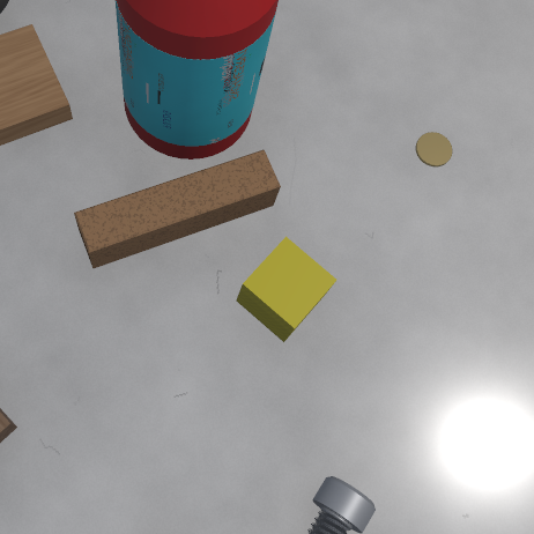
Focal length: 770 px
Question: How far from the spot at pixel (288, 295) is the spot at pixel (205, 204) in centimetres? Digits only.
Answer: 5.7

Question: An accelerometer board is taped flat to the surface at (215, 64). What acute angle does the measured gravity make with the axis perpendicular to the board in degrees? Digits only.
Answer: 90

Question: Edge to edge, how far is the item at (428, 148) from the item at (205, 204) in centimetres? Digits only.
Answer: 8.2

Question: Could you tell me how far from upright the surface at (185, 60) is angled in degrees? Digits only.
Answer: 1

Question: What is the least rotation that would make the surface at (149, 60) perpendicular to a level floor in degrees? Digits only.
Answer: 0

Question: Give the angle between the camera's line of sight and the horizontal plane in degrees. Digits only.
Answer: 71

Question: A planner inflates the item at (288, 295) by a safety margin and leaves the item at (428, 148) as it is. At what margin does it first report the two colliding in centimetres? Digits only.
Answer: 9.2

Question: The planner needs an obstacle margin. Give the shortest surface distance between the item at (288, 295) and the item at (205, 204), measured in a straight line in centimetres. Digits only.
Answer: 2.5

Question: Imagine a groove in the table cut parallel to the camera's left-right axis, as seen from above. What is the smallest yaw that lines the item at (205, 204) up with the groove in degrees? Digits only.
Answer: 23

